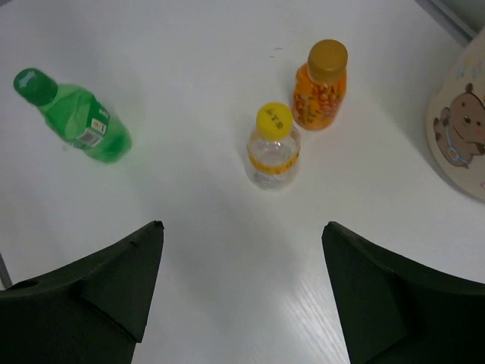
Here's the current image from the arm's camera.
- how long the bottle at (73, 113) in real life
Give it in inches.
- 6.0in
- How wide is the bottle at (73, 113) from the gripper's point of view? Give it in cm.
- 5.7cm
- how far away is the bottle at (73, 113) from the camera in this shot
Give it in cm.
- 31.3cm
